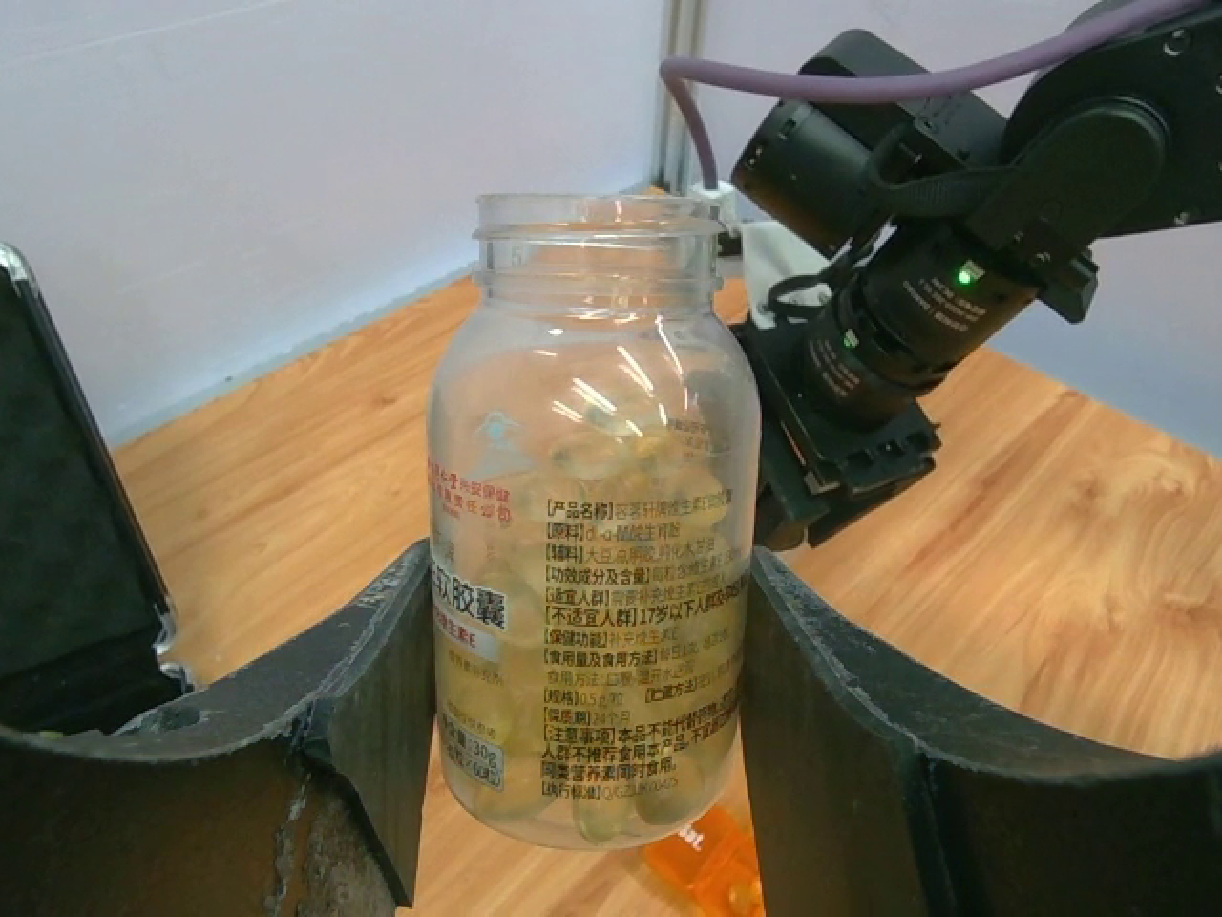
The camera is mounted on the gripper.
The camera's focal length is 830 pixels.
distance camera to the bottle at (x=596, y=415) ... 105 millimetres.
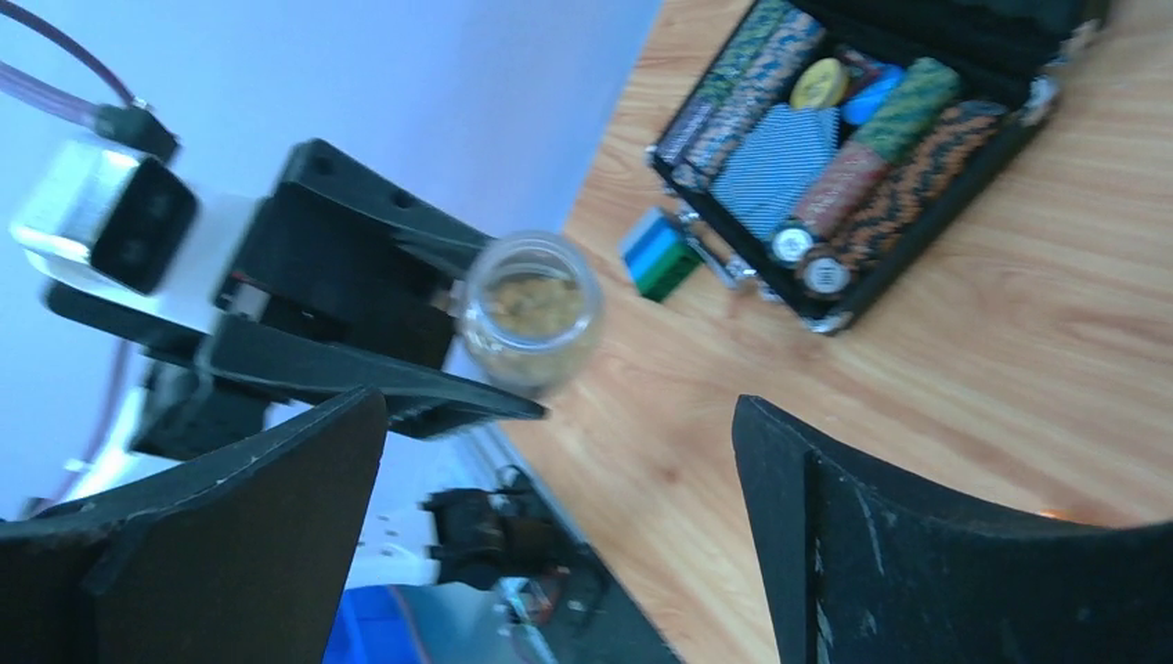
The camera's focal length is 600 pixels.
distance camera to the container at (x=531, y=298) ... 206 millimetres.
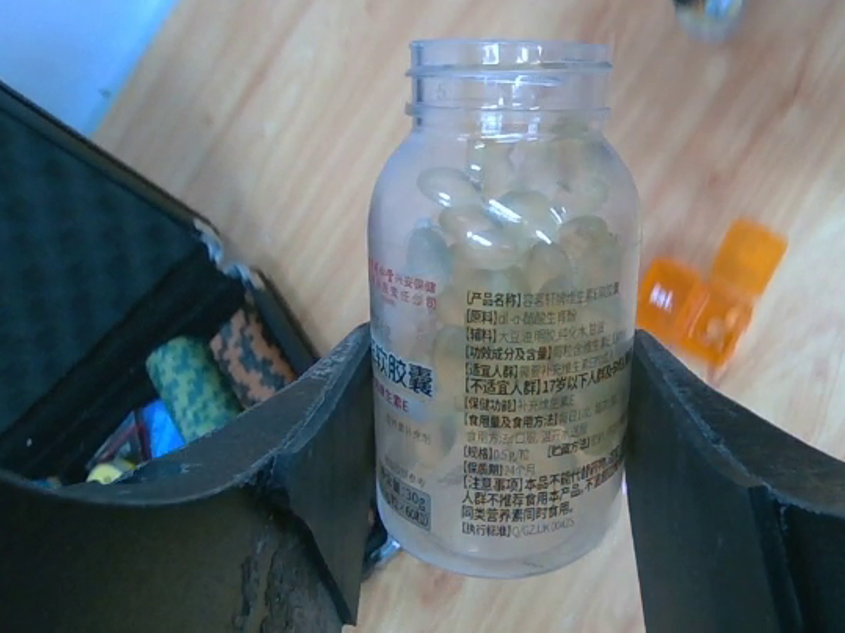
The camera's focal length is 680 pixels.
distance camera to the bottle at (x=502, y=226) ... 106 millimetres.
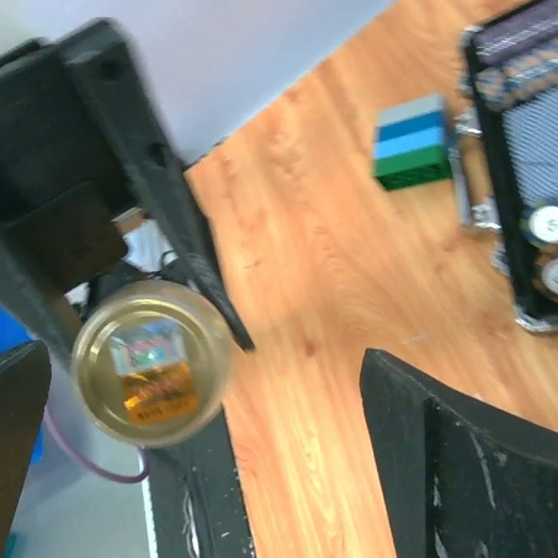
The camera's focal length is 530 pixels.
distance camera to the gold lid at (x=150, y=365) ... 141 millimetres.
